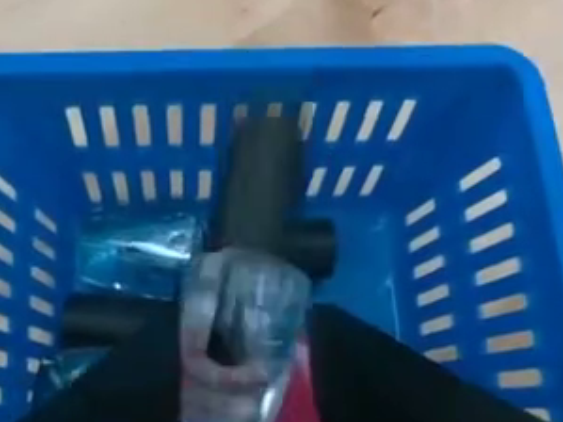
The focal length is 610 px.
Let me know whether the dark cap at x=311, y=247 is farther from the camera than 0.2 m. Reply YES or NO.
NO
